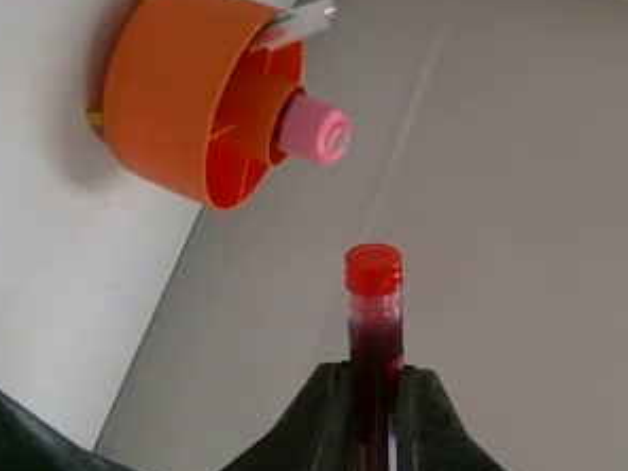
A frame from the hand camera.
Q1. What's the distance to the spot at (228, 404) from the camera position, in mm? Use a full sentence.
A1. From the viewpoint of this photo, the spot at (228, 404) is 881 millimeters away.

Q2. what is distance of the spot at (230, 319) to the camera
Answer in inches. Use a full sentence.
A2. The camera sees the spot at (230, 319) at a depth of 35.3 inches.

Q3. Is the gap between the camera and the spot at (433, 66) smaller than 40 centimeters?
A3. No.

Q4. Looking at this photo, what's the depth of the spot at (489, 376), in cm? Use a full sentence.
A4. Measured from the camera, the spot at (489, 376) is 83.3 centimeters away.

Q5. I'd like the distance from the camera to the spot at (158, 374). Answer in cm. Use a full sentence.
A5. Seen from the camera, the spot at (158, 374) lies at a depth of 89.6 centimeters.

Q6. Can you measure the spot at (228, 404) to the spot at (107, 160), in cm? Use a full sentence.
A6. The spot at (107, 160) lies at a distance from the spot at (228, 404) of about 34.2 centimeters.

